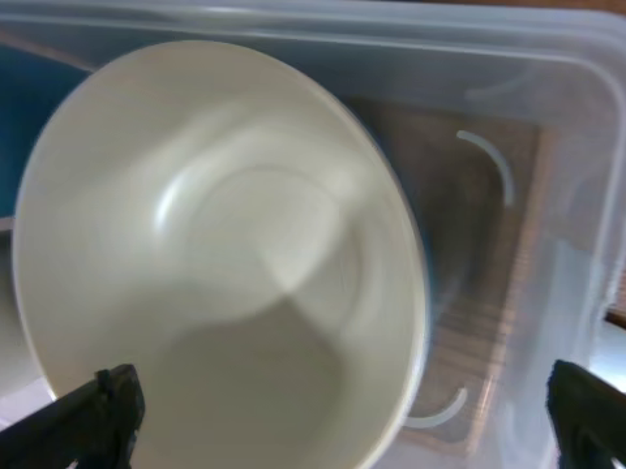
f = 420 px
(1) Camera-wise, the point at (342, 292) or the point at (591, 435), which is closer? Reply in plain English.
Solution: The point at (591, 435) is the nearer one.
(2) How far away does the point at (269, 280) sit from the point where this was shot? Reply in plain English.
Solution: 21.7 cm from the camera.
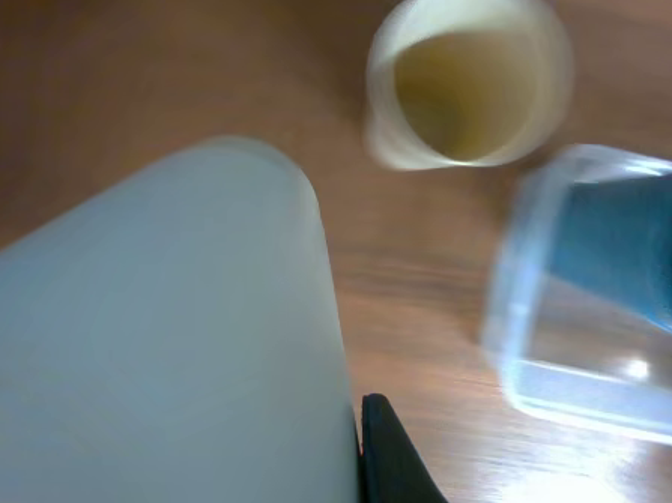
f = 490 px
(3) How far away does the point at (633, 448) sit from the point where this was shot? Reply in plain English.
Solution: 43.3 cm from the camera.
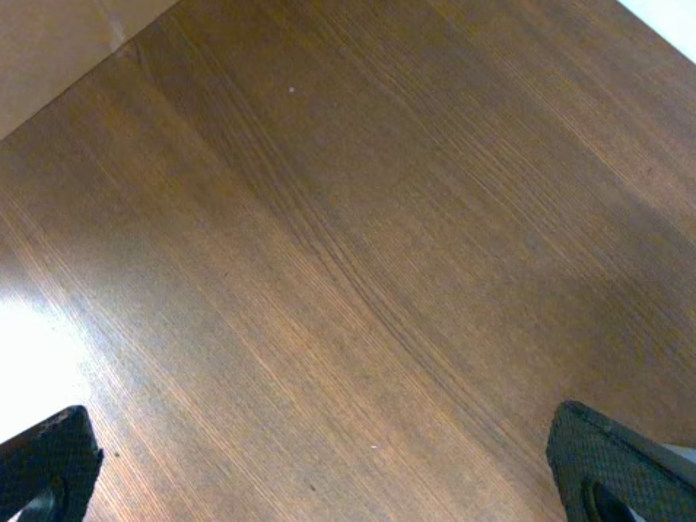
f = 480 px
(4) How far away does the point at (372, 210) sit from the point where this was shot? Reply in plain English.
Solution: 46.6 cm from the camera.
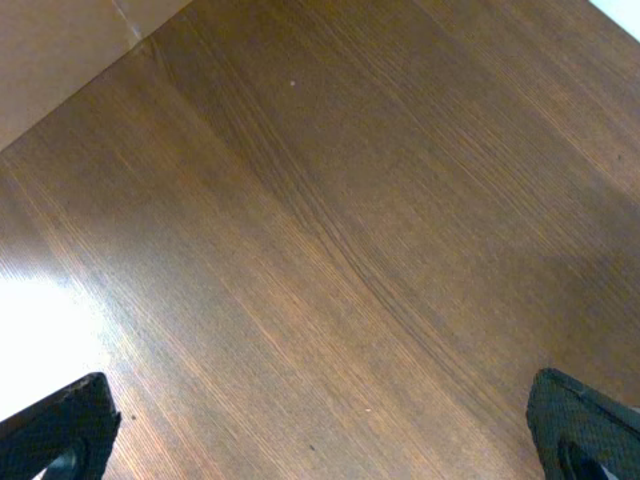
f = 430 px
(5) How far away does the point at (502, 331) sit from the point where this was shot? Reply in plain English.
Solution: 42.8 cm from the camera.
